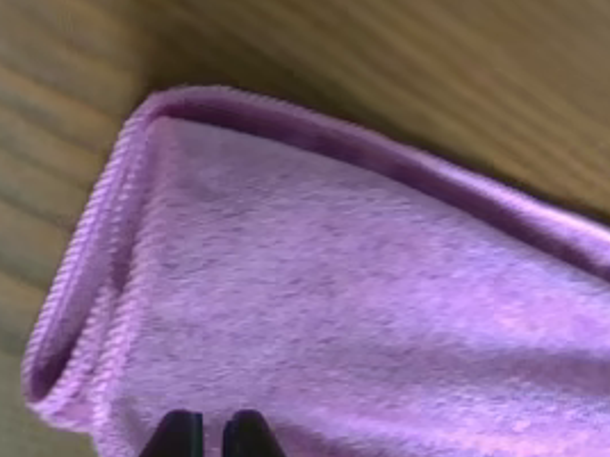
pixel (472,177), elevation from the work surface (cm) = 0.0
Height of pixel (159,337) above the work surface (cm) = 2.1
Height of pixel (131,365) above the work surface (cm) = 2.1
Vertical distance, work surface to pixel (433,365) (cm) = 1.9
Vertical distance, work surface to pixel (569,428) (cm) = 2.4
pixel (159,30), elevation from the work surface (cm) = 0.0
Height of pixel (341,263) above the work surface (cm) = 1.9
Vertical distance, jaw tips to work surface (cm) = 10.6
